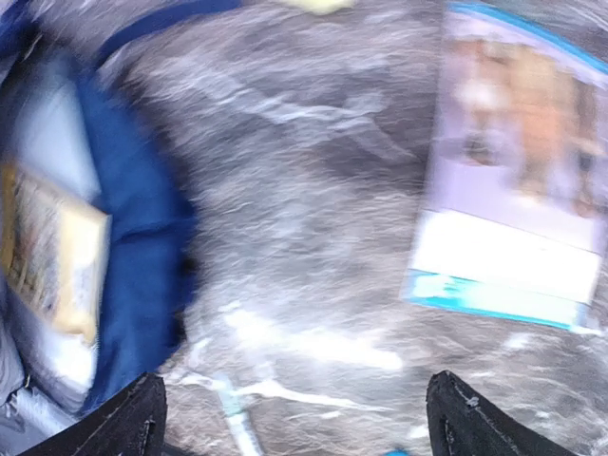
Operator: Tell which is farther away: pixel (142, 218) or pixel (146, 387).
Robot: pixel (142, 218)
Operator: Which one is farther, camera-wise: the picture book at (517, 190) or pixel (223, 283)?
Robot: pixel (223, 283)
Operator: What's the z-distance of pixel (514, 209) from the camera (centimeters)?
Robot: 19.2 cm
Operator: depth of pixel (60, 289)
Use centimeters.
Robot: 19.8 cm
